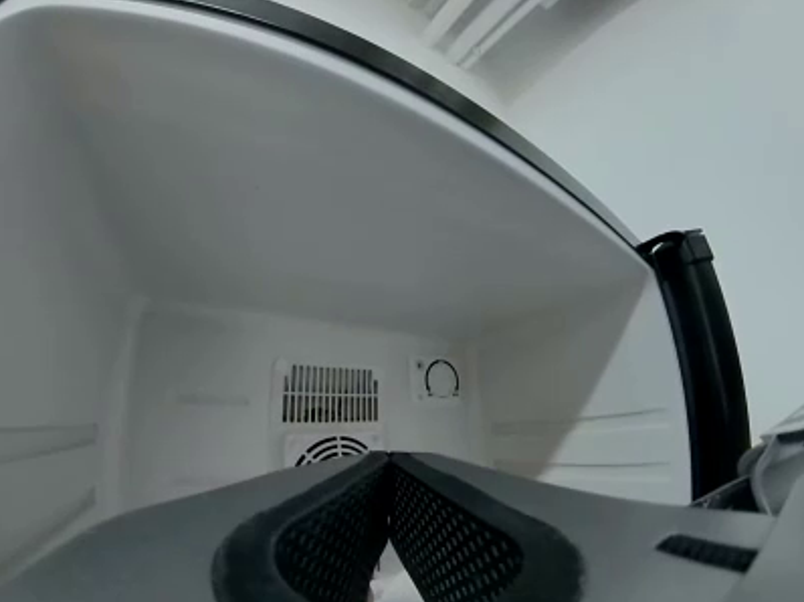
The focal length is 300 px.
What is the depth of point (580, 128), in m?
1.00
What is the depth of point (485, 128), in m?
0.10
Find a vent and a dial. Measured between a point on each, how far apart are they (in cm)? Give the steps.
Vent: pixel (330, 390), depth ~ 25.3 cm
Dial: pixel (441, 378), depth ~ 31.4 cm
Gap in the image plane ~ 10.7 cm
Depth gap = 31.4 - 25.3 = 6.1 cm
Distance = sqrt(gap in the image plane**2 + depth gap**2) = sqrt(10.7**2 + 6.1**2) = 12.3 cm
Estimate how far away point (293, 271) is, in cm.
18.1
